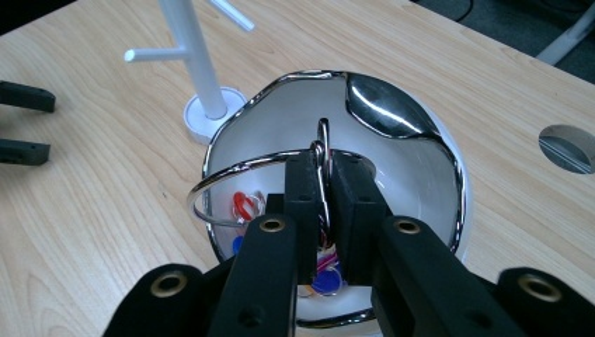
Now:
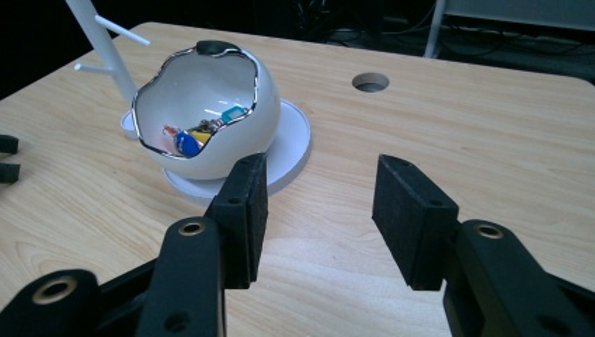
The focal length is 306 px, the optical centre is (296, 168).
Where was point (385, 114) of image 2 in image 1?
[592, 230]
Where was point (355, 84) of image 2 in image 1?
[540, 139]
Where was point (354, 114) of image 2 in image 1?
[535, 210]
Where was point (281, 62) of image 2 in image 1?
[425, 59]
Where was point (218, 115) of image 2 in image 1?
hidden
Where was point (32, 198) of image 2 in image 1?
[59, 201]
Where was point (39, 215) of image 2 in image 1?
[63, 236]
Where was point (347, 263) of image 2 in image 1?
out of view
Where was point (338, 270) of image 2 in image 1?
out of view
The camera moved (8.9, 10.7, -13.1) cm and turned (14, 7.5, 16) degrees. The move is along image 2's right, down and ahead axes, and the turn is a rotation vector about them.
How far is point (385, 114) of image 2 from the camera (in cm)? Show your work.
In image 1: (592, 230)
Lens distortion: small
With the camera's turn undone = (592, 230) rotated by (-14, -7.5, -16) degrees = (549, 224)
Disparity in x = 549 - 385 = 164 px
Pixels from centre = 549 - 296 = 253 px
Depth = (focal length · move right - pixels from centre · move ahead) / disparity = (306 · 8.9 - 253 · (-13.1)) / 164 = (2723.4 - (-3314.3)) / 164 = 6037.7 / 164 = 36.8 cm
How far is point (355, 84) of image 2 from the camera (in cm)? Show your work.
In image 1: (540, 139)
Lens distortion: small
With the camera's turn undone = (540, 139) rotated by (-14, -7.5, -16) degrees = (472, 158)
Disparity in x = 472 - 355 = 117 px
Pixels from centre = 472 - 296 = 176 px
Depth = (focal length · move right - pixels from centre · move ahead) / disparity = (306 · 8.9 - 176 · (-13.1)) / 117 = (2723.4 - (-2305.6)) / 117 = 5029 / 117 = 43.0 cm
